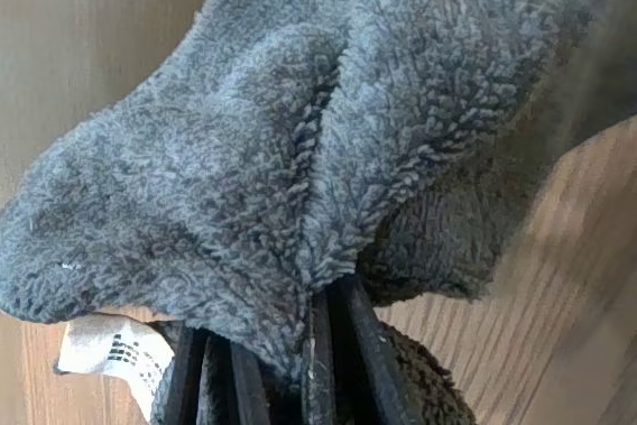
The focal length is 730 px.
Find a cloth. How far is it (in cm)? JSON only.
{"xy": [323, 134], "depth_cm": 11.4}
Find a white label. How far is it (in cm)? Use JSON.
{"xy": [104, 358], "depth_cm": 13.2}
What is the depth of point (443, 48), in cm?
11.3
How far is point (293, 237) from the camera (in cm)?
11.3
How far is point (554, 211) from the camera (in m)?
0.238
